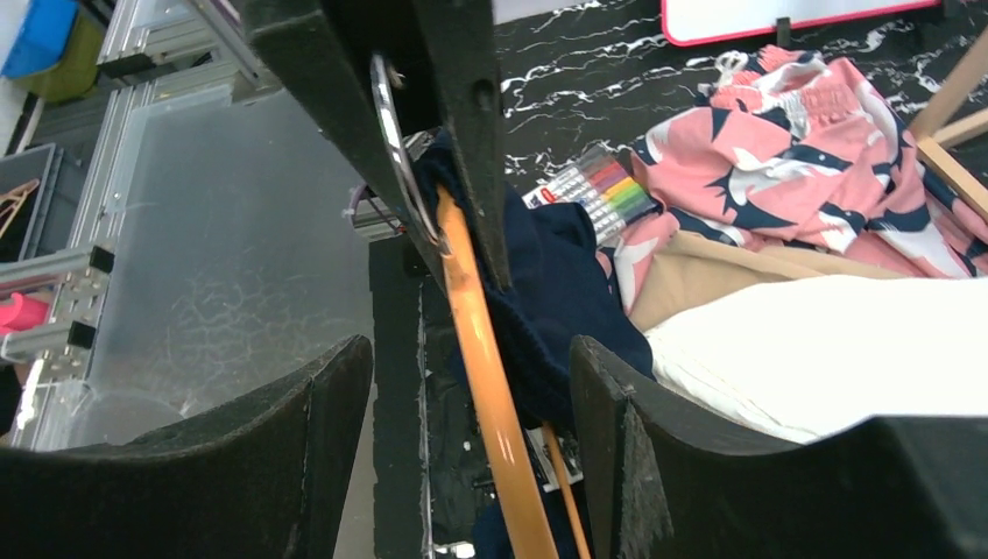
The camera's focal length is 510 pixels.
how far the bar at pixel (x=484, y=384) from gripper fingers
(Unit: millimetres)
13
